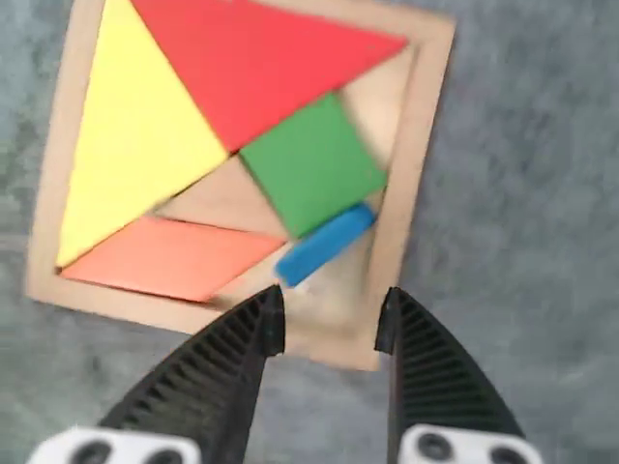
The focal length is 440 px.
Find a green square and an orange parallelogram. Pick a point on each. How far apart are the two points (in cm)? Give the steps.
Green square: at (311, 164), depth ~ 15.5 cm
Orange parallelogram: at (174, 256), depth ~ 16.0 cm
Gap across the image ~ 6.0 cm
Depth gap = 16.0 - 15.5 = 0.5 cm
Total distance = sqrt(gap across the image**2 + depth gap**2) = sqrt(6.0**2 + 0.5**2) = 6.0 cm
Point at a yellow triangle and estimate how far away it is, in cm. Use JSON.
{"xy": [135, 146], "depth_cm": 15.8}
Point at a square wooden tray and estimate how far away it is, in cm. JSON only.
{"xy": [423, 145], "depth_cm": 15.3}
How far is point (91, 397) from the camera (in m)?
0.169
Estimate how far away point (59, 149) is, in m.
0.160
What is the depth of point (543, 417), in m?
0.160
